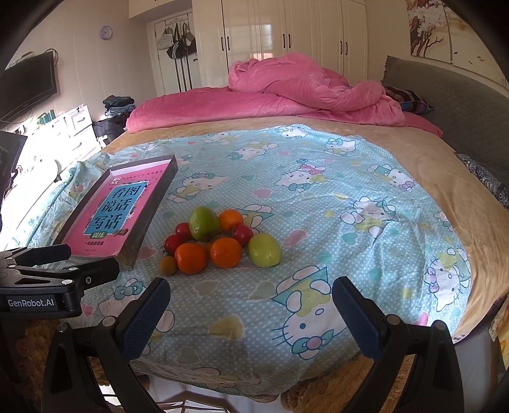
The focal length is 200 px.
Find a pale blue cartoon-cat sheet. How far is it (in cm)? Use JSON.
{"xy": [250, 330], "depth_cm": 18.2}
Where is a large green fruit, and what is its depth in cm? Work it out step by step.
Pixel: (204, 221)
Edges: (198, 206), (209, 240)
Span in pixels = √((209 − 198)² + (240 − 206)²) = 36 px
Actual span ≈ 5.0 cm
Distance from the camera = focal length × actual span ÷ span in pixels = 200 × 5.0 ÷ 36 = 27.8 cm
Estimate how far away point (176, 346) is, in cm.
17.3
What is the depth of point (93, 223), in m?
0.32
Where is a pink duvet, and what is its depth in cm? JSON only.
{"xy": [287, 85], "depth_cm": 66.1}
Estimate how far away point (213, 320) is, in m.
0.19
